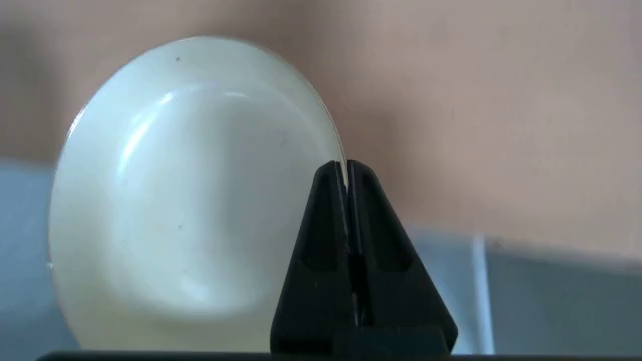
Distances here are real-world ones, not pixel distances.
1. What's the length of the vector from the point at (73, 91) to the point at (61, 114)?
About 25 mm.
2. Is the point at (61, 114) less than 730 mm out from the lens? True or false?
True.
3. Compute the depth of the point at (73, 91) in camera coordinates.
About 298 mm.
